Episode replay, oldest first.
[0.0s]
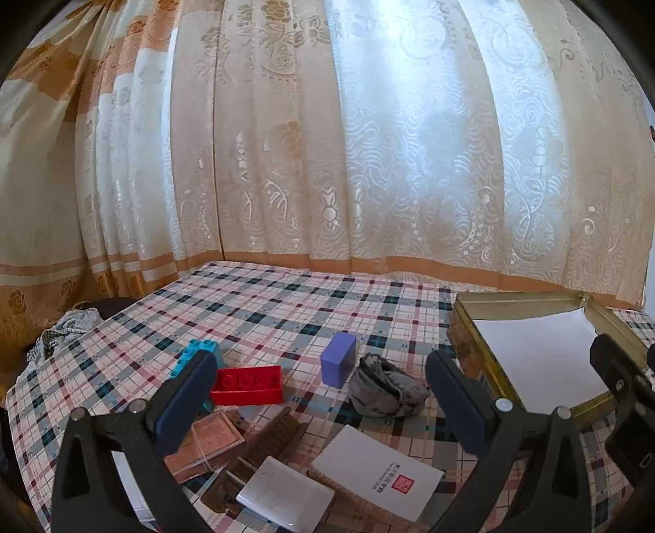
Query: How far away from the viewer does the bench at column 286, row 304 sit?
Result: 0.376 m
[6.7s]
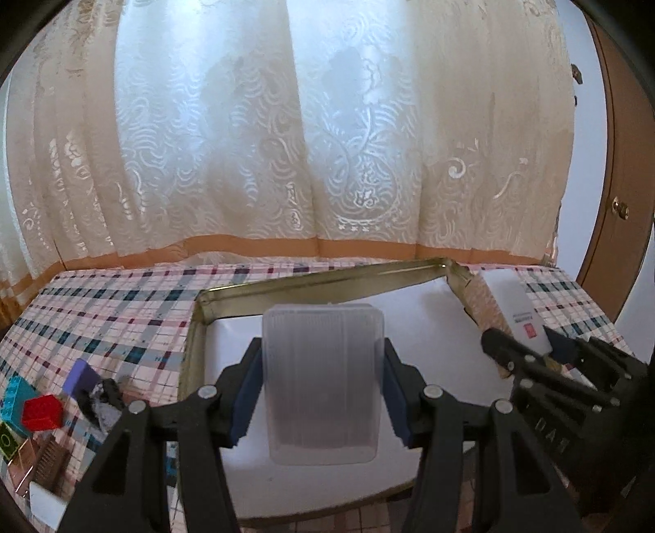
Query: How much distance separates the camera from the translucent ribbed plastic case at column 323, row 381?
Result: 0.102 m
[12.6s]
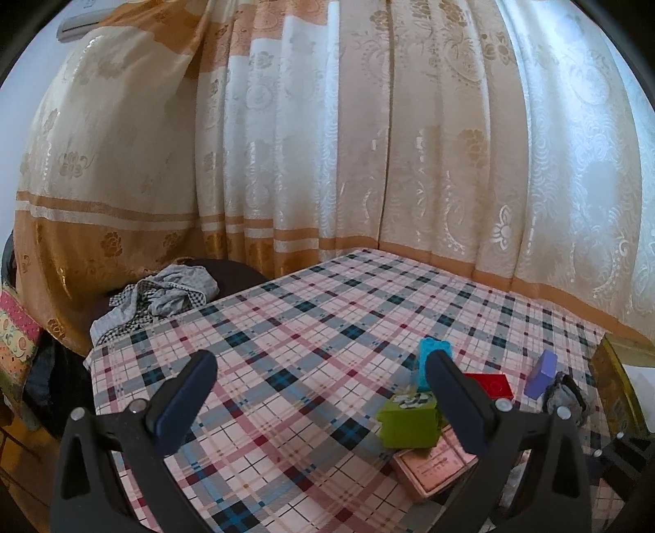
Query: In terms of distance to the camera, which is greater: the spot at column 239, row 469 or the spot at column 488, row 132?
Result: The spot at column 488, row 132
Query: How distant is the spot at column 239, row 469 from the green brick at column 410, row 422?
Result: 0.120 m
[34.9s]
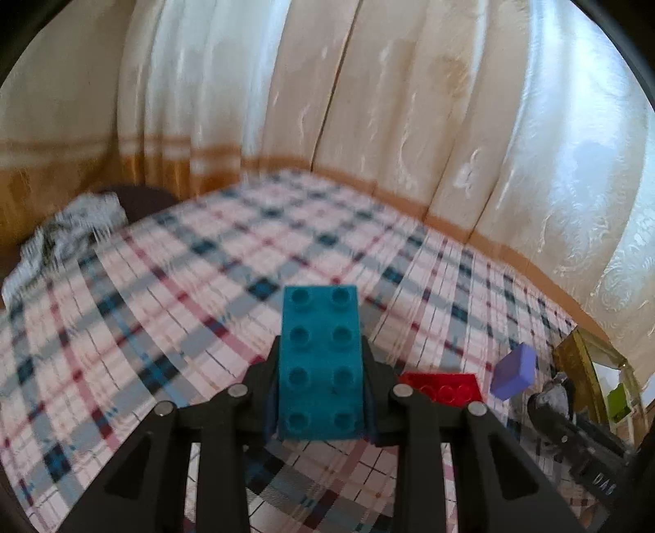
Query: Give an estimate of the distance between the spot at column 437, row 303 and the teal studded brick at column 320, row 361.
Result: 0.188 m
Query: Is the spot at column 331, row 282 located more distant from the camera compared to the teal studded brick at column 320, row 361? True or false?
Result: True
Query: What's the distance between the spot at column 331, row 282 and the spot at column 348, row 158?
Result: 0.279 m
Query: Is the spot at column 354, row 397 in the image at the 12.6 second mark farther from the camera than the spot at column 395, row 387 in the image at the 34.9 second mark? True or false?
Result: True
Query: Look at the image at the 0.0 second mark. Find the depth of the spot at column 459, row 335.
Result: 0.238 m
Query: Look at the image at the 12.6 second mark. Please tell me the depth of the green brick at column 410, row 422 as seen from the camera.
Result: 0.135 m
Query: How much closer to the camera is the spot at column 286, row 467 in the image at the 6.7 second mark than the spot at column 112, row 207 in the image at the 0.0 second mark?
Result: 0.507 m
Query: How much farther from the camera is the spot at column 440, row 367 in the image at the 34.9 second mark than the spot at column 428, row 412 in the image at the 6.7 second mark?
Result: 0.107 m
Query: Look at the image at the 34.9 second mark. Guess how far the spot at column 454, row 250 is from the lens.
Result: 0.346 m
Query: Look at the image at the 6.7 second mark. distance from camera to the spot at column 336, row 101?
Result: 0.242 m
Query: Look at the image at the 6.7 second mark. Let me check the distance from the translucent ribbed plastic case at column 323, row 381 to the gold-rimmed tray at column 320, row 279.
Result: 0.160 m
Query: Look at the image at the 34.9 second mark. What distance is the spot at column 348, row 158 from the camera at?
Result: 0.401 m
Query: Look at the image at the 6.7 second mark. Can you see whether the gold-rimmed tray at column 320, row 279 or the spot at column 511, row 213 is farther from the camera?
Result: The spot at column 511, row 213
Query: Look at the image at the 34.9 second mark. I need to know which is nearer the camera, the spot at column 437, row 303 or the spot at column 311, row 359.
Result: The spot at column 311, row 359
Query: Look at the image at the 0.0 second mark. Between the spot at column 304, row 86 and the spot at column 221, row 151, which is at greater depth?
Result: The spot at column 221, row 151
